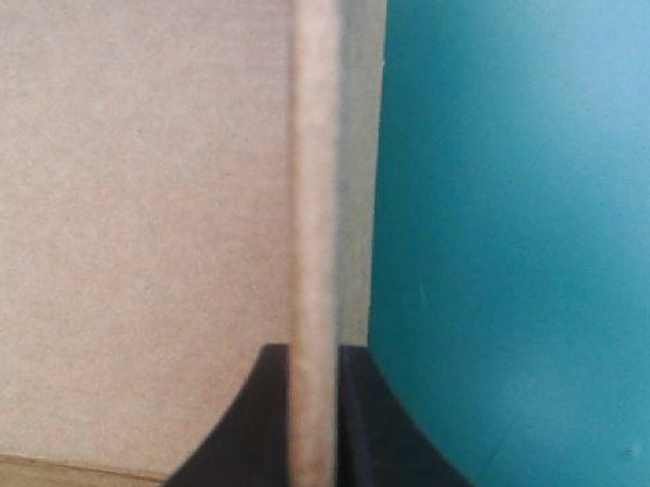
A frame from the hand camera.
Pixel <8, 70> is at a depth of 18.8 centimeters.
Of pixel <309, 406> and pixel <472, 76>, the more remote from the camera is pixel <472, 76>.
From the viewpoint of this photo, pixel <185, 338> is 19.0 centimeters away.
